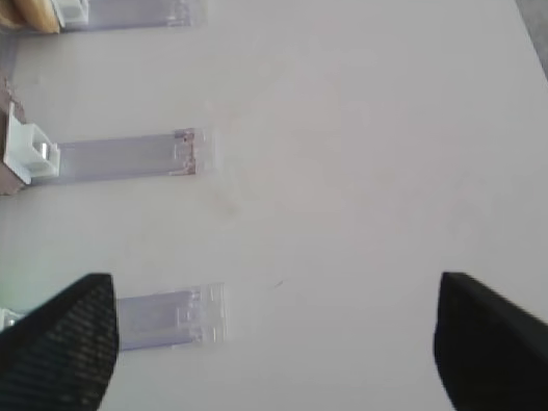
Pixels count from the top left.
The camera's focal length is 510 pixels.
Compute the depth of pixel 109,233 in camera coordinates. Measure in cm.
36.5 cm
Would you say pixel 211,25 is behind pixel 408,227, depth-wise, from the camera's view? (yes/no)
yes
Determine the distance from pixel 211,25 to pixel 542,92. Measure in cm.
28.5 cm
So is pixel 189,51 further from the camera than 30 cm, would you say? (yes/no)
yes
